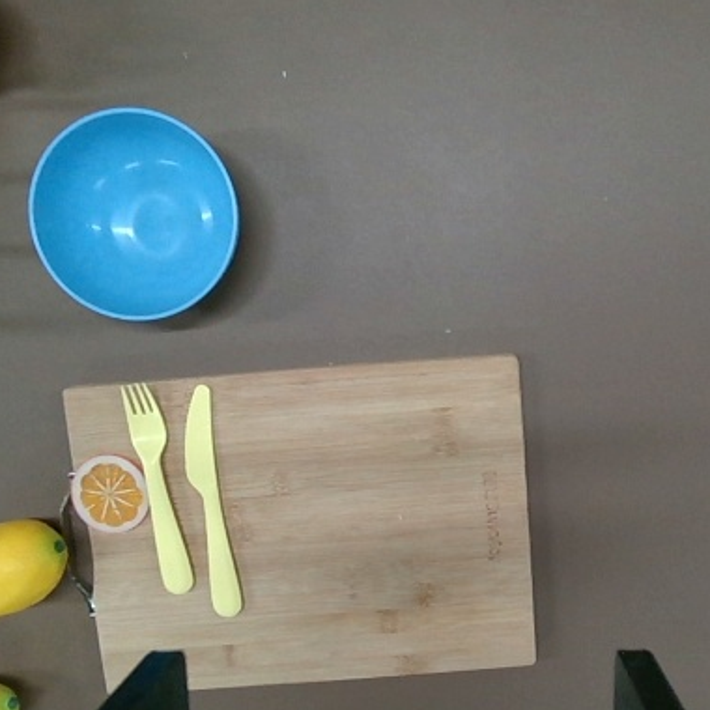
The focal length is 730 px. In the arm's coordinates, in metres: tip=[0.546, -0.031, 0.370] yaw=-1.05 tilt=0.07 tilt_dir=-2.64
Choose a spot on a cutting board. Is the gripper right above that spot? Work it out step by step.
Cutting board: pixel (374, 479)
Spot straight below the gripper: (435, 399)
Gap right in the picture ≈ -0.045 m
Gap up in the picture ≈ -0.058 m
Picture right, in the arm's axes = (cos(yaw), sin(yaw)) = (cos(-1.05), sin(-1.05)) = (0.498, -0.867)
Picture up, in the arm's axes = (-sin(yaw), cos(yaw)) = (0.867, 0.498)
Move = gap right × picture right + gap up × picture up = -0.045 × (0.498, -0.867) + (-0.058) × (0.867, 0.498) = (-0.073, 0.010) m
Target = tip + move = (0.546, -0.031) + (-0.073, 0.010) = (0.473, -0.021) m
Distance to move = √((-0.073)² + 0.010²) = 0.074 m
Lined up (within 0.02 m)? 0.074 ≥ 0.02, so no
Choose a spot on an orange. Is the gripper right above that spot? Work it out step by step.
Orange: pixel (109, 492)
Spot straight below the gripper: (435, 399)
Gap right in the picture ≈ -0.239 m
Gap up in the picture ≈ -0.063 m
Picture right, in the arm's axes = (cos(yaw), sin(yaw)) = (cos(-1.05), sin(-1.05)) = (0.498, -0.867)
Picture up, in the arm's axes = (-sin(yaw), cos(yaw)) = (0.867, 0.498)
Move = gap right × picture right + gap up × picture up = -0.239 × (0.498, -0.867) + (-0.063) × (0.867, 0.498) = (-0.174, 0.176) m
Target = tip + move = (0.546, -0.031) + (-0.174, 0.176) = (0.372, 0.145) m
Distance to move = √((-0.174)² + 0.176²) = 0.247 m
Lined up (within 0.02 m)? 0.247 ≥ 0.02, so no
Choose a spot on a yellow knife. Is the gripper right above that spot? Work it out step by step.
Yellow knife: pixel (200, 430)
Spot straight below the gripper: (435, 399)
Gap right in the picture ≈ -0.170 m
Gap up in the picture ≈ -0.020 m
Picture right, in the arm's axes = (cos(yaw), sin(yaw)) = (cos(-1.05), sin(-1.05)) = (0.498, -0.867)
Picture up, in the arm's axes = (-sin(yaw), cos(yaw)) = (0.867, 0.498)
Move = gap right × picture right + gap up × picture up = -0.170 × (0.498, -0.867) + (-0.020) × (0.867, 0.498) = (-0.102, 0.137) m
Target = tip + move = (0.546, -0.031) + (-0.102, 0.137) = (0.444, 0.106) m
Distance to move = √((-0.102)² + 0.137²) = 0.171 m
Lined up (within 0.02 m)? 0.171 ≥ 0.02, so no
